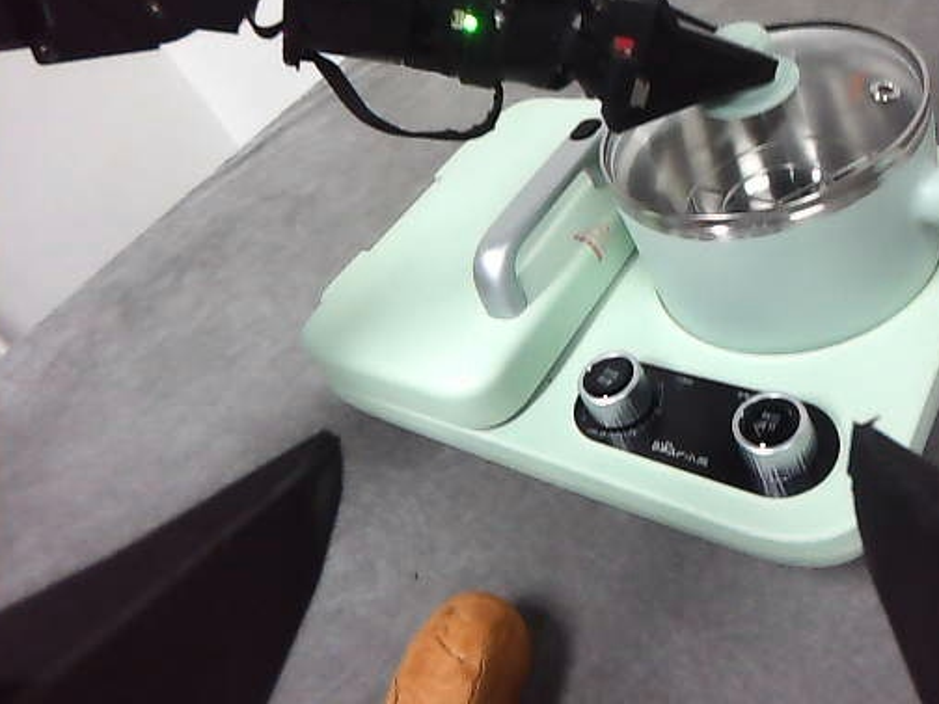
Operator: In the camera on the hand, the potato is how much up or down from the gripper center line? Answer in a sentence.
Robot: You need 219mm down.
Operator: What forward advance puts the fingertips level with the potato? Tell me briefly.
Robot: 173mm more.
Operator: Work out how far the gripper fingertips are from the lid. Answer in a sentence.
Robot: The gap is 306mm.
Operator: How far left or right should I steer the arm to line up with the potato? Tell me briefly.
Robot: About 59mm to the left, I think.
